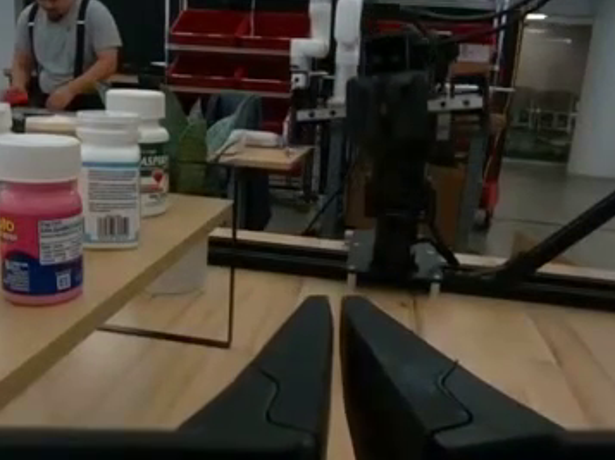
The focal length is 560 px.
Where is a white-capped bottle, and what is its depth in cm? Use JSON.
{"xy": [107, 130], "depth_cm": 33.8}
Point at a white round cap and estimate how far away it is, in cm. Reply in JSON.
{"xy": [154, 104], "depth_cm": 41.9}
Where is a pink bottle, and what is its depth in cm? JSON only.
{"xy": [35, 155], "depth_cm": 25.0}
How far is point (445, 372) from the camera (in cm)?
7.2
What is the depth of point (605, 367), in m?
0.564
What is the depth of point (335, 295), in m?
0.701
